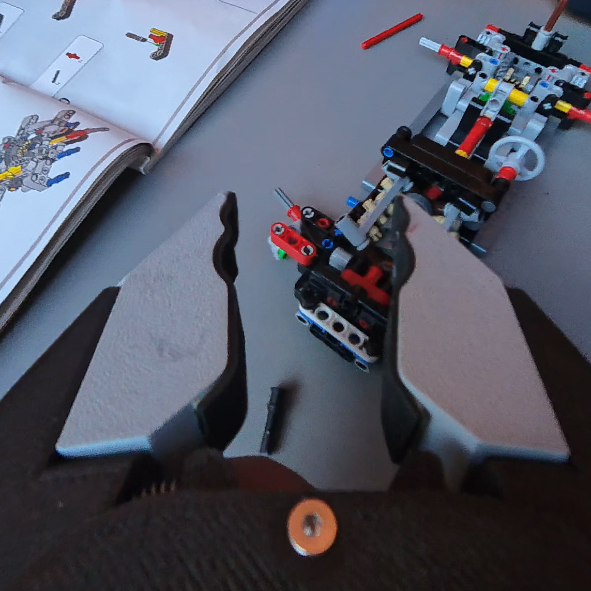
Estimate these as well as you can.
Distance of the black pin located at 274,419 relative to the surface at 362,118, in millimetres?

About 181 millimetres.

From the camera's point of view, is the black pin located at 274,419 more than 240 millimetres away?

Nope.

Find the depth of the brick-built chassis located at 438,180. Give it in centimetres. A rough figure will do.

About 17 centimetres.

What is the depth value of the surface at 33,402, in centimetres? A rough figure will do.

About 7 centimetres.

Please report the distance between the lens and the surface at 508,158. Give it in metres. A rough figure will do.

About 0.17 metres.

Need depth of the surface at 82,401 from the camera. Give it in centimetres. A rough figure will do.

About 7 centimetres.

